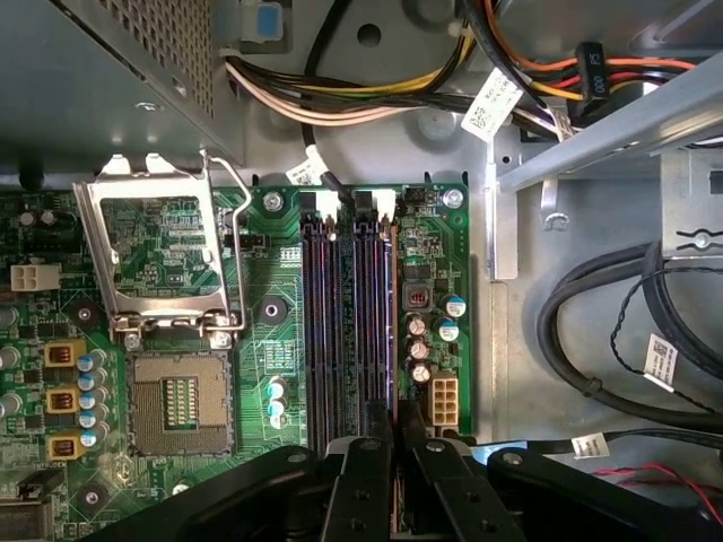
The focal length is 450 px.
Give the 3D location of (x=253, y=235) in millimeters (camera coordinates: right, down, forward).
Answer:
(-43, -16, 176)

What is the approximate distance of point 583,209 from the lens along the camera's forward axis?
197 mm

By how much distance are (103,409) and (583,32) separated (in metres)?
0.229

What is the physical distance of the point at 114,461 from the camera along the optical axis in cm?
18.0

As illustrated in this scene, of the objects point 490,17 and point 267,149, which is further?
point 267,149

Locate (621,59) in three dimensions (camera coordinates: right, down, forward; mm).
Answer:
(96, -80, 163)

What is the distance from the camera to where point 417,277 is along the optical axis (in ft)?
0.592

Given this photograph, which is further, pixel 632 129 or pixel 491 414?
pixel 491 414

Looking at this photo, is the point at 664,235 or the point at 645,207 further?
the point at 645,207

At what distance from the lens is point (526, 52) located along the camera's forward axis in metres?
0.166

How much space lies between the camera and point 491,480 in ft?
0.347

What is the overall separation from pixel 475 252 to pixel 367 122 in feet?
0.235

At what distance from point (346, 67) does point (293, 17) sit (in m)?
0.030

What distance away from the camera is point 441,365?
183 mm

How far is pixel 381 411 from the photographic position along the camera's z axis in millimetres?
151

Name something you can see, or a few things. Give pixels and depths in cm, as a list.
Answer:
- open processor socket [181, 396]: 17.9 cm
- ram [385, 325]: 17.2 cm

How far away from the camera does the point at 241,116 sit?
183mm

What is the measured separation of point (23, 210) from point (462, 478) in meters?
0.189
